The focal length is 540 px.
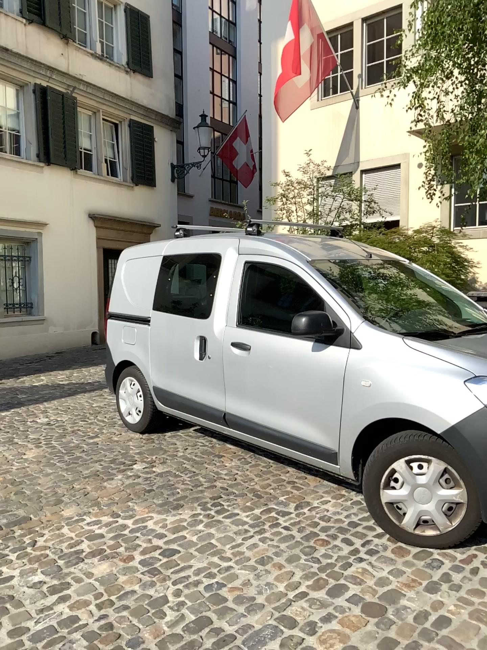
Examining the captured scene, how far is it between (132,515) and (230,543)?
2.25ft

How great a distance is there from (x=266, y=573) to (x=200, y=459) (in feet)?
5.29

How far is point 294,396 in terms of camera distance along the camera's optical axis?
3.35 metres

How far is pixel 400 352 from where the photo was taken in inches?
113

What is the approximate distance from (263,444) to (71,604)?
6.37ft

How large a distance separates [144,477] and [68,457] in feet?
2.60

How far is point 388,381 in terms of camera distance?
284 centimetres

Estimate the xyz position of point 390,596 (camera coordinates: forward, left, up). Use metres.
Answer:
(2.37, -0.64, -1.20)

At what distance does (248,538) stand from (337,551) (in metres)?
0.48

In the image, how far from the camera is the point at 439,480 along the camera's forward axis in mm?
2734

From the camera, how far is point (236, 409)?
3.77 m

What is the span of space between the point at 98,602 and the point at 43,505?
3.71ft

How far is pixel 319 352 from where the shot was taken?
10.5 ft

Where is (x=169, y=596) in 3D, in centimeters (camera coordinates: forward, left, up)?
(241, 33, -122)

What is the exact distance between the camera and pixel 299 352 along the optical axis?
3.31 meters

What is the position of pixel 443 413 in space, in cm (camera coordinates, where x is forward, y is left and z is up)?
(260, -96, -44)

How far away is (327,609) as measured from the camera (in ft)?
7.51

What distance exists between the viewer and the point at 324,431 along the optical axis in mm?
3191
